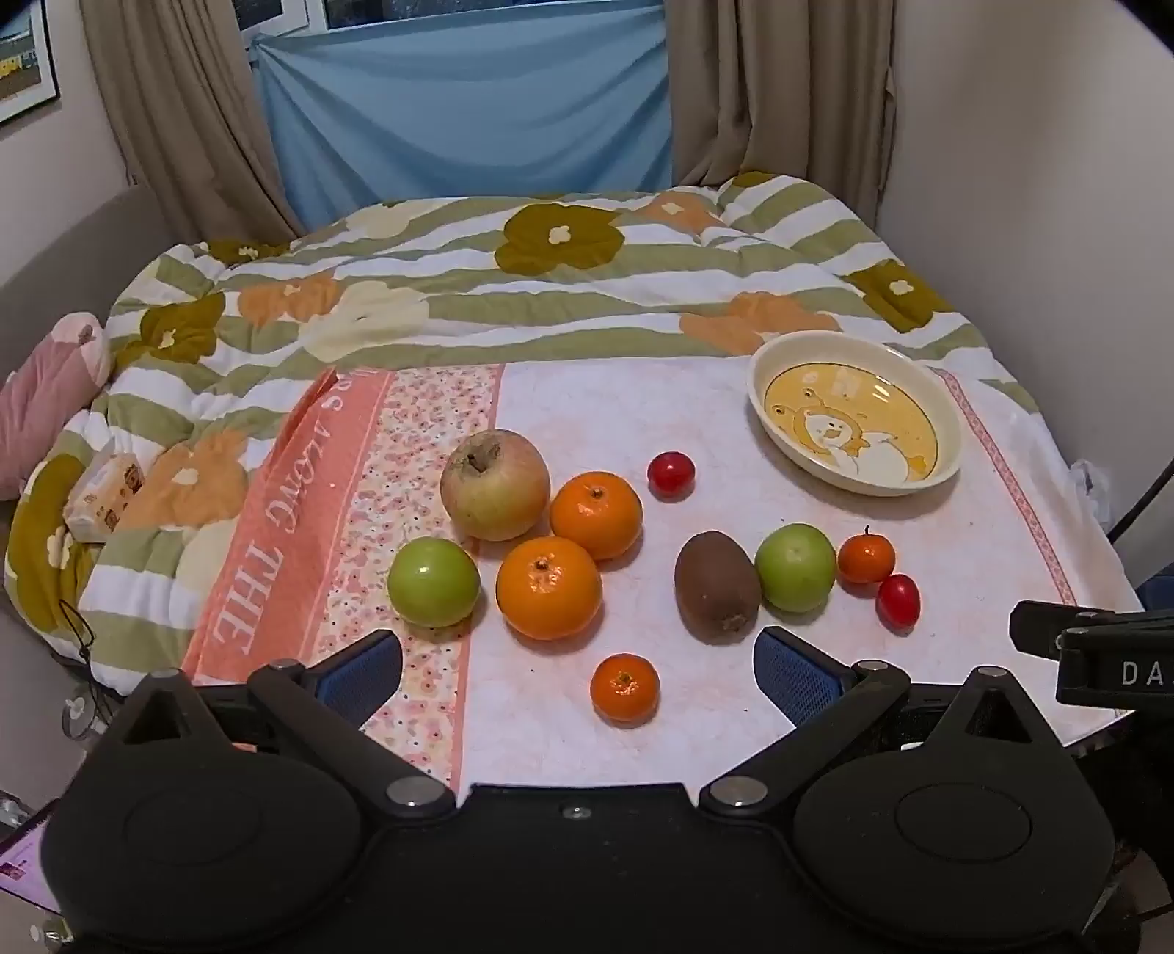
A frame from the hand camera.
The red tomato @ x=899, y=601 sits 30.4 cm from the camera.
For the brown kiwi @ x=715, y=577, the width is 5.0 cm.
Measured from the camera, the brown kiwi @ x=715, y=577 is 31.2 cm away.
